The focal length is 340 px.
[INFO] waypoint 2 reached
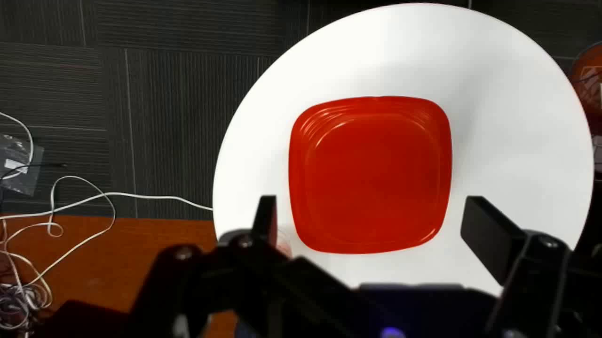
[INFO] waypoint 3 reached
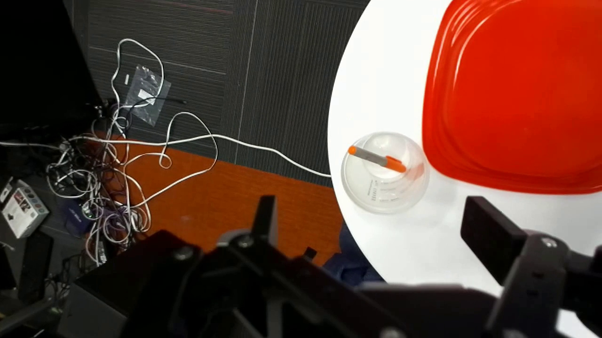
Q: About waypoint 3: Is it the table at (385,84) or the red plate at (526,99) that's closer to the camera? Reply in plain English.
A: The red plate.
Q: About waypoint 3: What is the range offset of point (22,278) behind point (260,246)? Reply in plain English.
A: Something like 163.8 cm.
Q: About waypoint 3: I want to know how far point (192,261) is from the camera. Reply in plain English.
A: I'd estimate 10.3 cm.
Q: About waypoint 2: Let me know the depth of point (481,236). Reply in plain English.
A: 14.2 cm from the camera.
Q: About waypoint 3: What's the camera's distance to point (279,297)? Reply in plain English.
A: 9.2 cm or so.
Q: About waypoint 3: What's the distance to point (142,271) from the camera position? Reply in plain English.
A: The camera is 122.0 cm from point (142,271).
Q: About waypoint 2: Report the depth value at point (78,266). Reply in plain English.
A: Maybe 136.8 cm.
